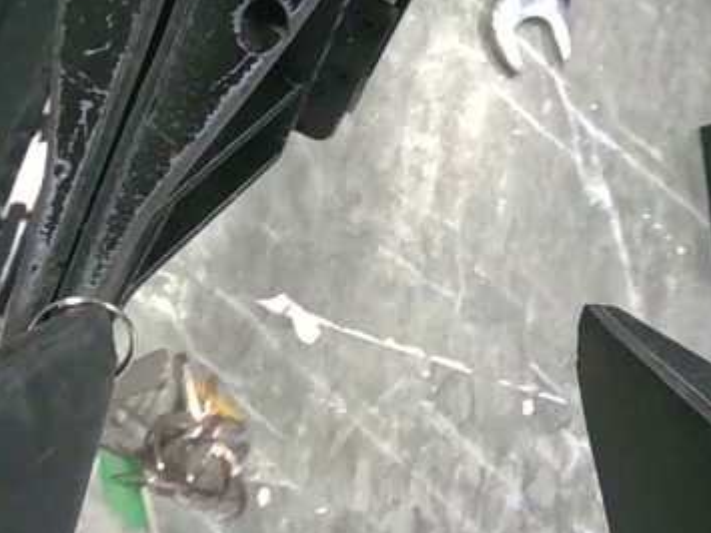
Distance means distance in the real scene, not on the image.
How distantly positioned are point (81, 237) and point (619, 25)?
15.62 inches

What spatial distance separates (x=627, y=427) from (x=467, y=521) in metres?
0.340

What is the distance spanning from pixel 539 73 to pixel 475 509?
0.228m

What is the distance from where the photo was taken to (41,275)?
0.150 metres

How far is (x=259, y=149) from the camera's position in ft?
0.635

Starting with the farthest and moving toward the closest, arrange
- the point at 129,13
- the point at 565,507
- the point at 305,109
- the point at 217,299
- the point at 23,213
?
the point at 565,507, the point at 217,299, the point at 23,213, the point at 305,109, the point at 129,13

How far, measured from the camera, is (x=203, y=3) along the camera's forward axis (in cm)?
13.6

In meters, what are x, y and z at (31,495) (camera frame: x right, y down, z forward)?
(-0.043, 0.030, 0.117)

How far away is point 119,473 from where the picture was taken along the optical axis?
0.386m

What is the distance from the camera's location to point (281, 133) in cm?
19.4

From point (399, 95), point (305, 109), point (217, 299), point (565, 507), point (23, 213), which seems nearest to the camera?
point (305, 109)

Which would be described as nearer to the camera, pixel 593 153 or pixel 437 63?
pixel 437 63

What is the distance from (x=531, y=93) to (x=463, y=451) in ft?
0.619

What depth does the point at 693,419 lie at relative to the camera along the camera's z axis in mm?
93

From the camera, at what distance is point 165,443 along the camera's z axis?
39.3 centimetres

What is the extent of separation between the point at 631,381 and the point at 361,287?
0.309 metres

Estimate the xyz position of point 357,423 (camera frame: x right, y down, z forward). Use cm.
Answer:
(0.1, 7.5, 42.2)

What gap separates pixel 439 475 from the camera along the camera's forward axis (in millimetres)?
436

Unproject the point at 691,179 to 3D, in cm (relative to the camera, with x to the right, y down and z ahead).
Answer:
(19.2, -5.0, 48.6)

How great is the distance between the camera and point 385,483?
42.6 cm

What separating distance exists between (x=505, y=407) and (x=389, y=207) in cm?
11.9

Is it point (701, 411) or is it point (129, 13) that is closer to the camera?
point (701, 411)

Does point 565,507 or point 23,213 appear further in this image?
point 565,507
